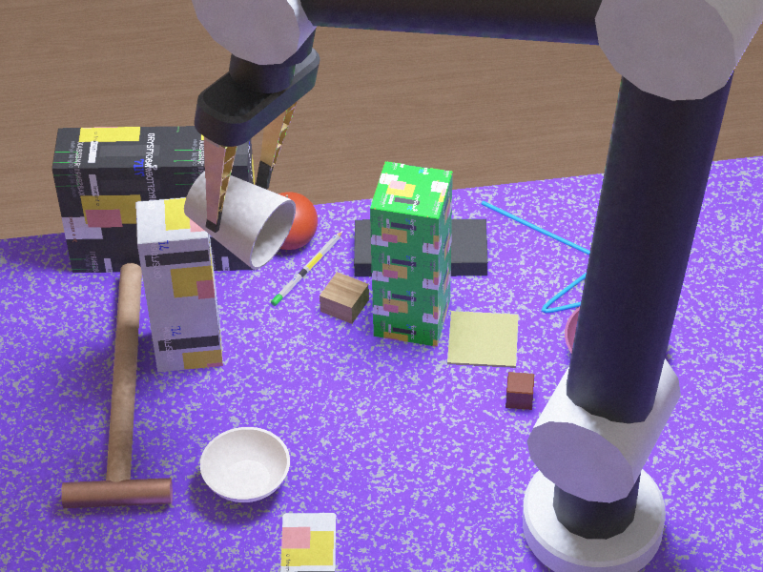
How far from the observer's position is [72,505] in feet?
6.379

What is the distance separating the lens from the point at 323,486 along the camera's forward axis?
1.972 meters

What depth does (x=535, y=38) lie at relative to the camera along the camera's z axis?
1.488m

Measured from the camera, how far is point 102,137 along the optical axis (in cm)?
208.5

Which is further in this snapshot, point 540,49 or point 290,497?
point 540,49

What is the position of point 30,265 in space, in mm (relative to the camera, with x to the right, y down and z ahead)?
(-402, -23, 2187)

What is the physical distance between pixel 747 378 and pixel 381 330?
0.398 m

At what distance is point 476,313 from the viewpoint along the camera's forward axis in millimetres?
2123

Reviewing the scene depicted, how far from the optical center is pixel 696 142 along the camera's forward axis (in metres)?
1.472

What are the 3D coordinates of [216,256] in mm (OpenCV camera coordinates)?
(-187, -33, 2159)

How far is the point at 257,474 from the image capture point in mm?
1979

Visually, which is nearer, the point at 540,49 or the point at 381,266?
the point at 381,266

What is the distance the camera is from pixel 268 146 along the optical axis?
72.49 inches

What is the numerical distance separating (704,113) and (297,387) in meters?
0.737

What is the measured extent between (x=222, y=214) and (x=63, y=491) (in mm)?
346

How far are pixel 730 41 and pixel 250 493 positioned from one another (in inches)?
32.30

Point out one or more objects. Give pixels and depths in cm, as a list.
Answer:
- block (520,390): 201.7 cm
- bowl (245,464): 198.7 cm

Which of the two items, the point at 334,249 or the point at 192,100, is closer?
the point at 334,249
